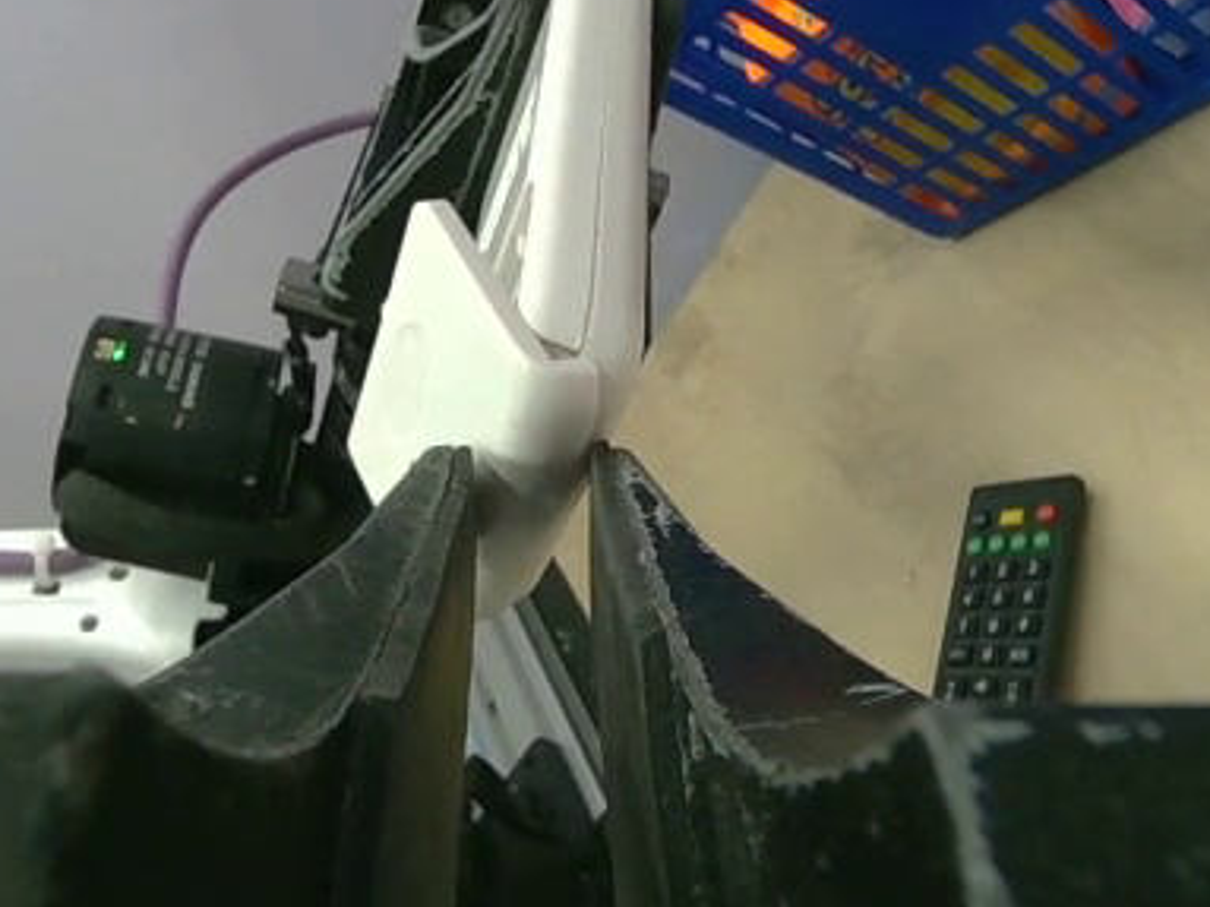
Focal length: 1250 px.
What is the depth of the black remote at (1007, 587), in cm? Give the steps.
Physical size ≈ 4.3 cm
Edges: (955, 579), (1068, 597)
Size in the image = √((1068 − 955)² + (597 − 579)²) = 114 px
Distance from the camera = focal length × physical size / size in the image = 1250 × 4.3 / 114 = 47.1 cm
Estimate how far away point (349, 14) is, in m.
0.68
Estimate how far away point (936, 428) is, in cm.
53.6
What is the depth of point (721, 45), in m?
0.48
